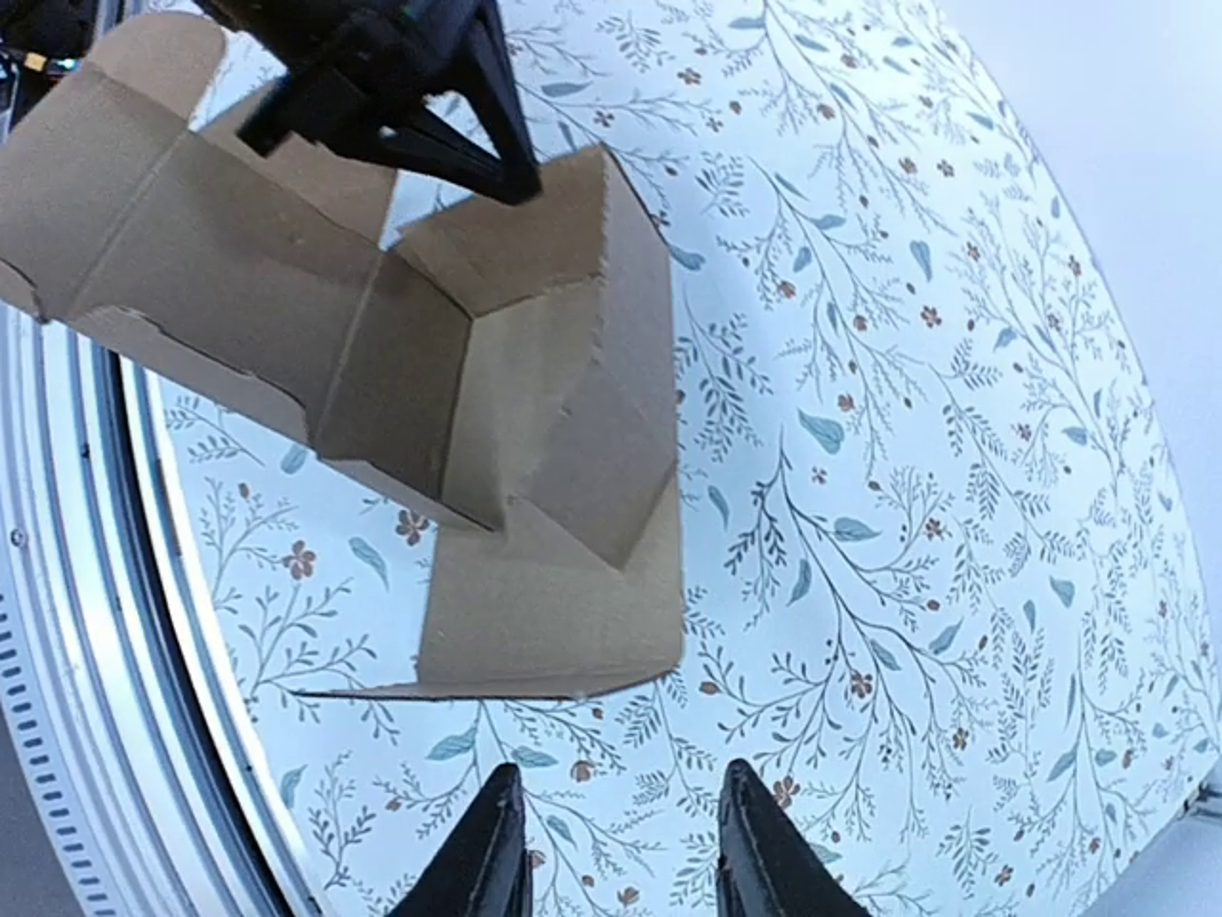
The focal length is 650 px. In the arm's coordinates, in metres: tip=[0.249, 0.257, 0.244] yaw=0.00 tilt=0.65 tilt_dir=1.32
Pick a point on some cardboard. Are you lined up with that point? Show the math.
Cardboard: at (478, 367)
Spot straight below the gripper: (565, 701)
Offset right in the image ≈ -0.028 m
Offset up in the image ≈ 0.126 m
Image right, in the arm's axes = (cos(yaw), sin(yaw)) = (cos(0.00), sin(0.00)) = (1.000, 0.000)
Image up, in the arm's axes = (-sin(yaw), cos(yaw)) = (0.000, 1.000)
Move = offset right * image right + offset up * image up = -0.028 * (1.000, 0.000) + 0.126 * (0.000, 1.000) = (-0.028, 0.126) m
Goal = tip + move = (0.249, 0.257) + (-0.028, 0.126) = (0.221, 0.383) m
Length of the move = sqrt((-0.028)^2 + 0.126^2) = 0.129 m
Lined up (within 0.02 m)? 0.129 >= 0.02, so no
